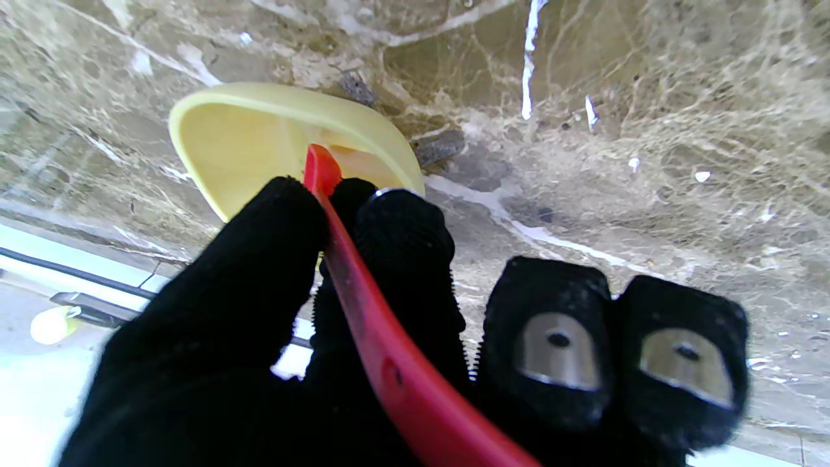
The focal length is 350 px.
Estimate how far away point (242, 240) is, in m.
0.072
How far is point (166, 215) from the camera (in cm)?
26.6
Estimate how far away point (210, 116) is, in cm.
11.9
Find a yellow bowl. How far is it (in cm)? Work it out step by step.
Position in the image: (246, 125)
Endpoints: (182, 159), (397, 129)
Size in the image = √((397 − 182)² + (159 − 129)²) = 217 px
Actual size ≈ 7.8 cm
Depth = focal length × actual size / size in the image = 350 × 7.8 / 217 = 12.6 cm
